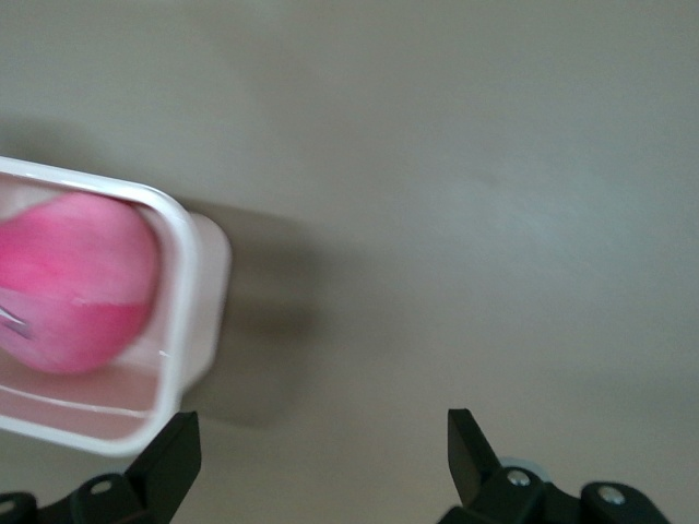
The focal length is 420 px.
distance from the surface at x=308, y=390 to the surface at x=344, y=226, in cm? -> 19.3cm
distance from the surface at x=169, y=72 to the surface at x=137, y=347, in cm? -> 31.6cm
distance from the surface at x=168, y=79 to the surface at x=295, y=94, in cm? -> 14.7cm
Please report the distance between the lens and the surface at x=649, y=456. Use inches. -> 17.6in
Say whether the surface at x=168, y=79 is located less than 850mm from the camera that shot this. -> yes
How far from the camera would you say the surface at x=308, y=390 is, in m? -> 0.488m
